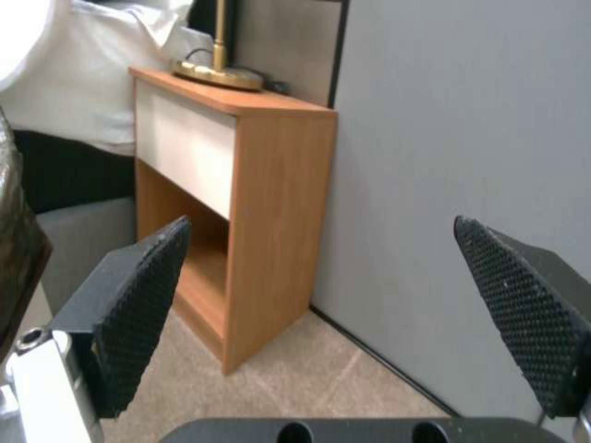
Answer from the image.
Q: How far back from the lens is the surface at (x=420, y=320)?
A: 67.5 cm.
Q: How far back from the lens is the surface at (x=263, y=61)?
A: 83.5 cm.
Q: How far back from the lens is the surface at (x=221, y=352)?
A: 68.5 cm.
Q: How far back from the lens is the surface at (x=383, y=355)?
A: 75.9 cm.
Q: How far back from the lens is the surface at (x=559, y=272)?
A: 8.3 cm.
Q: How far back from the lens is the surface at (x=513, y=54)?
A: 47.8 cm.
